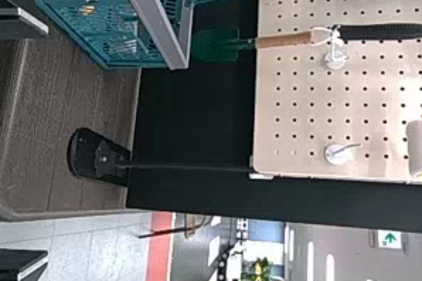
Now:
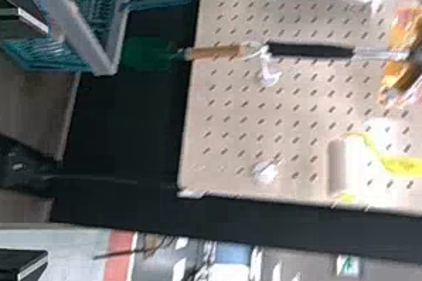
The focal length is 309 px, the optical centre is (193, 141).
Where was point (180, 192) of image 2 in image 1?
[252, 174]
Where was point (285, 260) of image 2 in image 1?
[319, 235]
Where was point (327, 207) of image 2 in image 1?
[402, 184]
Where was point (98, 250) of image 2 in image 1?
[142, 230]
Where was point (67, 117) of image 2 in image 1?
[134, 109]
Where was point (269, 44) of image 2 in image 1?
[339, 27]
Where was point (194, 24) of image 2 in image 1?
[252, 10]
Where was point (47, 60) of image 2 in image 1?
[123, 58]
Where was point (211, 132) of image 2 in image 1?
[281, 117]
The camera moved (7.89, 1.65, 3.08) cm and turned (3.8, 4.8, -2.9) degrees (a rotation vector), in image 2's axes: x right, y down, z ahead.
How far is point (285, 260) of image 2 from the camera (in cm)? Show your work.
Same point in image 1: (319, 235)
Lens distortion: small
Corrected for the turn = (319, 235) rotated by (-3.8, -4.8, 2.9) degrees = (287, 260)
Parallax in x = 287 - 285 = 2 px, too small to triangulate
Estimated depth ≈ 380.9 cm
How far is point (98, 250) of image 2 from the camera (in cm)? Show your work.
Same point in image 1: (142, 230)
Lens distortion: small
Corrected for the turn = (142, 230) rotated by (-3.8, -4.8, 2.9) degrees = (108, 251)
Parallax in x = 108 - 98 = 10 px
Pixels from centre = 108 - 193 = -85 px
Depth = (focal length * move right - pixels from centre * move ahead) / parallax = (309 * 7.89 - (-85) * 3.08) / 10 = (2438.01 - (-261.8)) / 10 = 2699.81 / 10 = 270.0 cm
